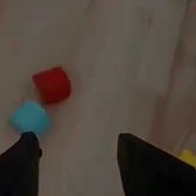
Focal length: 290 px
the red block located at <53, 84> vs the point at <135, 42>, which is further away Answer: the point at <135, 42>
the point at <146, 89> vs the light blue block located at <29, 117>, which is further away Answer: the point at <146, 89>
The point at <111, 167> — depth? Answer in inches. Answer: 12.1 in
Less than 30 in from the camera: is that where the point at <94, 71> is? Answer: yes
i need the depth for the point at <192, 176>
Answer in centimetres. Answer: 7.6 cm
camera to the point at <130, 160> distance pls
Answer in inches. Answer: 3.8 in
